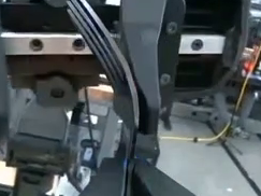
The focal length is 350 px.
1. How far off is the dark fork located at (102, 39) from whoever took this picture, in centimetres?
It's about 12.8 centimetres away.
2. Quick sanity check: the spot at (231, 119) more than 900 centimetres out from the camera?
Nope.
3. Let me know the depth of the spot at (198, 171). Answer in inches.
That's 123.4 inches.
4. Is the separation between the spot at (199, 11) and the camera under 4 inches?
Nope.
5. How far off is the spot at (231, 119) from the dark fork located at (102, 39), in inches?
I'd say 174.5 inches.
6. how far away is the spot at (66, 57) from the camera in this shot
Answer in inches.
Close to 6.9 inches.
